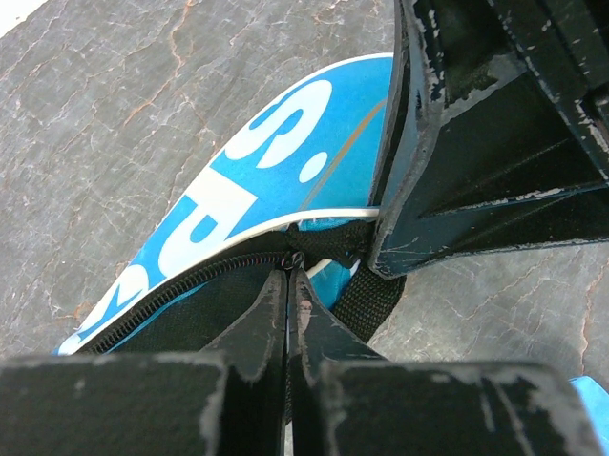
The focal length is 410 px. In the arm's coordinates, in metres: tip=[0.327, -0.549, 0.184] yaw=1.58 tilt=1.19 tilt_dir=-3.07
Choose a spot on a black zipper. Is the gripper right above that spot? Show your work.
Black zipper: at (286, 259)
Going straight down, the gripper lands at: (323, 318)
Gap right in the image ~ 0.001 m
Gap up in the image ~ 0.005 m
Image right, in the arm's axes = (cos(yaw), sin(yaw)) = (cos(1.58), sin(1.58)) = (-0.009, 1.000)
Image up, in the arm's axes = (-sin(yaw), cos(yaw)) = (-1.000, -0.009)
Move = gap right * image right + gap up * image up = 0.001 * (-0.009, 1.000) + 0.005 * (-1.000, -0.009) = (-0.005, 0.001) m
New position = tip + move = (0.327, -0.549) + (-0.005, 0.001) = (0.322, -0.548) m
Length of the move = sqrt((-0.005)**2 + 0.001**2) = 0.005 m
Lined up (within 0.02 m)? 0.005 < 0.02, so yes
